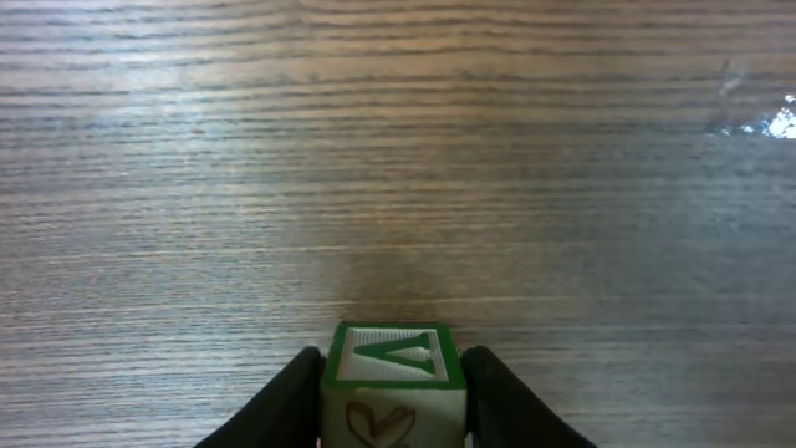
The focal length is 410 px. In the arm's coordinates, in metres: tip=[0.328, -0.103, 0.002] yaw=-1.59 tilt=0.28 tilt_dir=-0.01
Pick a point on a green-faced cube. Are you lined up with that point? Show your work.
Green-faced cube: pixel (394, 355)
Where the gripper would land: (395, 368)
Offset right in the image ~ 0.000 m
Offset up in the image ~ 0.006 m
Image right, in the arm's axes = (cos(yaw), sin(yaw)) = (cos(-1.59), sin(-1.59)) = (-0.019, -1.000)
Image up, in the arm's axes = (-sin(yaw), cos(yaw)) = (1.000, -0.019)
Move = offset right * image right + offset up * image up = 0.000 * (-0.019, -1.000) + 0.006 * (1.000, -0.019) = (0.006, 0.000) m
Goal = tip + move = (0.328, -0.103) + (0.006, 0.000) = (0.334, -0.103) m
Distance to move = sqrt(0.006**2 + 0.000**2) = 0.006 m
Lined up (within 0.02 m)? 0.006 < 0.02, so yes
